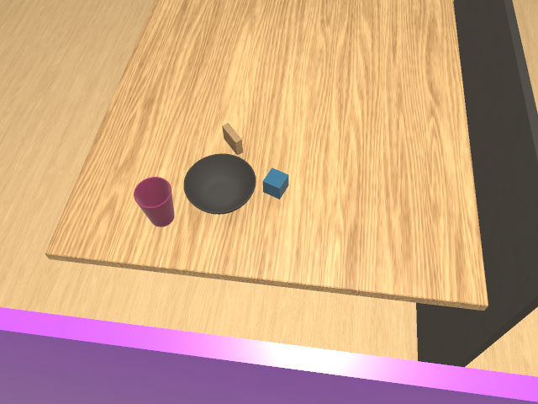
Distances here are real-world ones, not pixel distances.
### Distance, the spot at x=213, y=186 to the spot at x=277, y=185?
0.16 metres

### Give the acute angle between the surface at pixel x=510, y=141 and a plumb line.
0 degrees

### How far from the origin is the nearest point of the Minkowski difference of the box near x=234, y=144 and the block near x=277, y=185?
0.11 metres

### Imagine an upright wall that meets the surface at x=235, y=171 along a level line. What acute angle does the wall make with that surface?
42 degrees

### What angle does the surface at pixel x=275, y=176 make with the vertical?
90 degrees

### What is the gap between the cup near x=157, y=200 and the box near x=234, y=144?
0.20 metres

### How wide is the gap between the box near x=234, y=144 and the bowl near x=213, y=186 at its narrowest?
0.04 metres

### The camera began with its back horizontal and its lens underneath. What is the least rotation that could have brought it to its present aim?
33 degrees

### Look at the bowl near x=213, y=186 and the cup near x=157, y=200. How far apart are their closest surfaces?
0.03 metres

